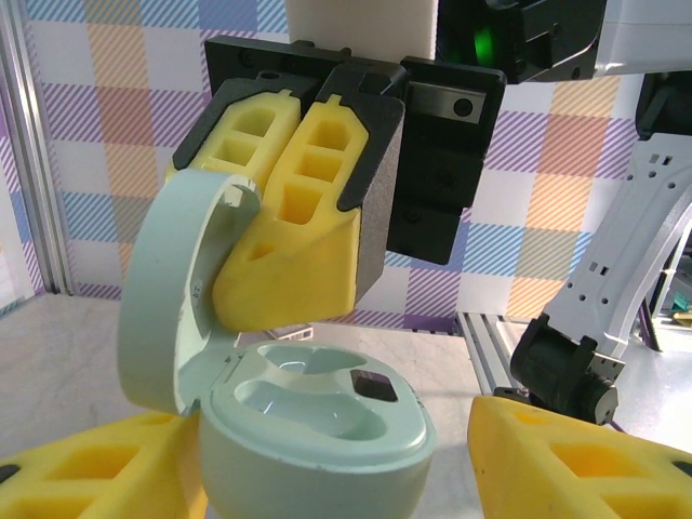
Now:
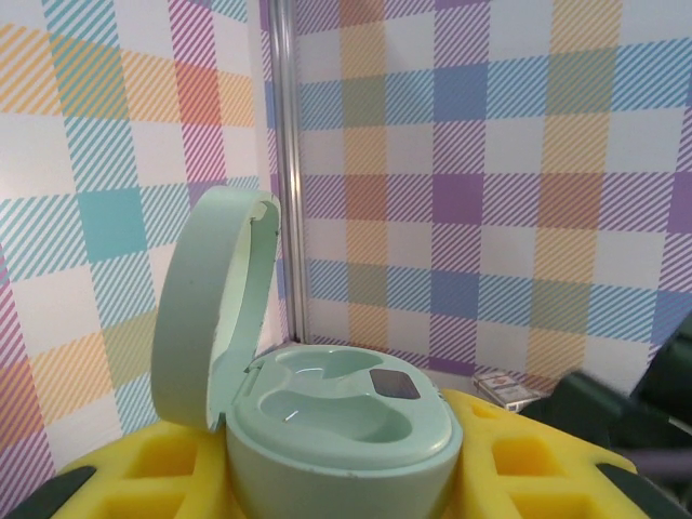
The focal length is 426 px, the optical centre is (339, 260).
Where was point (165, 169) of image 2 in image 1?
out of view
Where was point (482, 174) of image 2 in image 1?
hidden
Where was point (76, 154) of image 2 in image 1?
out of view
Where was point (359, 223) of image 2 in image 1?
[121, 148]
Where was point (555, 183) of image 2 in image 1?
hidden
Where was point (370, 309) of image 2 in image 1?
hidden
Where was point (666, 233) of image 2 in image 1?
hidden
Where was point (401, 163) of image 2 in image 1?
[166, 76]
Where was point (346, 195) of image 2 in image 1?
[101, 112]
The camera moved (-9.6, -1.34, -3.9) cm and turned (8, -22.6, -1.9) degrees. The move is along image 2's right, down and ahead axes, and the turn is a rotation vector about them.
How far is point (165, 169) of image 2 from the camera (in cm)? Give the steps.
Same point in image 1: out of view, so can't triangulate
Depth by eye: about 62.1 cm
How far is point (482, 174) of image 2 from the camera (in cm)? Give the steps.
Same point in image 1: hidden, so can't triangulate
Depth by eye: about 71.9 cm
